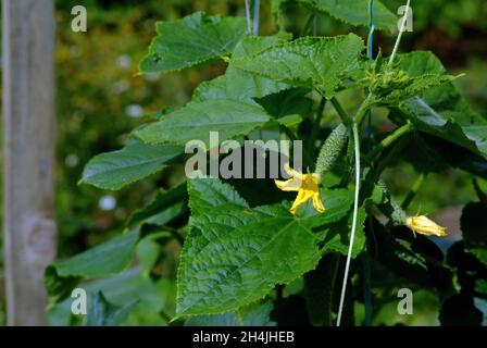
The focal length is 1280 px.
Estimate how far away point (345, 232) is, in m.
0.968
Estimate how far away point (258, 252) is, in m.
0.959
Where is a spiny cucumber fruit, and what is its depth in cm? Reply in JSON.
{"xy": [332, 149], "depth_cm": 97.9}
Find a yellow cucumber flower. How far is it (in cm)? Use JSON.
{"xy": [302, 188], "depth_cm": 94.5}
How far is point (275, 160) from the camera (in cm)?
104.2
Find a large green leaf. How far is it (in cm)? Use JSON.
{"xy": [245, 247], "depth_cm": 96.0}
